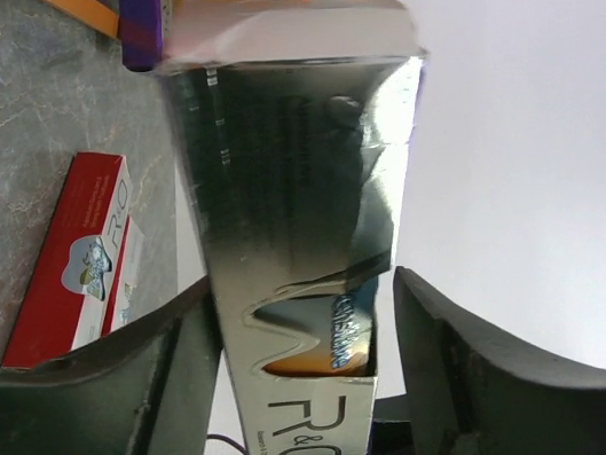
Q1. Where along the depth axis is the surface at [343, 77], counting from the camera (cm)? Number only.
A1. 7.9

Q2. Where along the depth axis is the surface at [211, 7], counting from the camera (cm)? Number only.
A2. 8.5

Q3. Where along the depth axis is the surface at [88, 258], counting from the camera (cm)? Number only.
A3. 34.2

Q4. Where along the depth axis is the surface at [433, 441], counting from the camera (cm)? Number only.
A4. 9.8

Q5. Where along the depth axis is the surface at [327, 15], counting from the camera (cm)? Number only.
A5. 8.4

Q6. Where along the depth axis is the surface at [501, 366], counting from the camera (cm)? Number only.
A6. 6.9

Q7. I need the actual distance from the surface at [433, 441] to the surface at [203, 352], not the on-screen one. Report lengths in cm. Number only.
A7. 5.8

